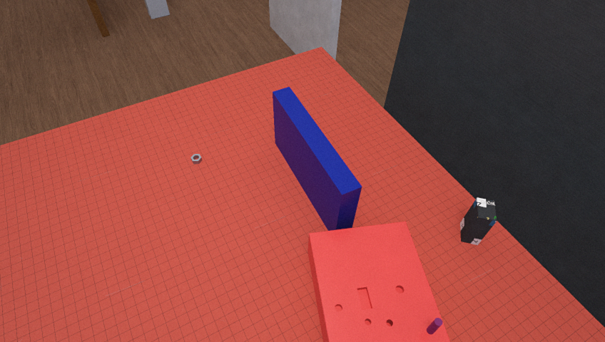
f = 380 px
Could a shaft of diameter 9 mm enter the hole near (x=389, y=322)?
No.
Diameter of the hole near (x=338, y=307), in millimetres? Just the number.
7
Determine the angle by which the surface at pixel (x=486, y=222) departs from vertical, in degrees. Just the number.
1
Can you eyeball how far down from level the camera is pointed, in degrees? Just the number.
51
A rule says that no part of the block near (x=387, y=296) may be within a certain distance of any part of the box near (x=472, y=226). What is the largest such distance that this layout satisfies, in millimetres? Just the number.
76
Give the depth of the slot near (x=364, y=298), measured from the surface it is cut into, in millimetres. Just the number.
5
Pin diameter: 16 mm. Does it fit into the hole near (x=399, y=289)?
No.
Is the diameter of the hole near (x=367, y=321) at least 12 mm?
No.
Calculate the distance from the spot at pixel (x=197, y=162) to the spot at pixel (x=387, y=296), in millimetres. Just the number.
307
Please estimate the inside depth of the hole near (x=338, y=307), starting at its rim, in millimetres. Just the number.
5
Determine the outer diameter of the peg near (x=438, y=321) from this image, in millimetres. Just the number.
7
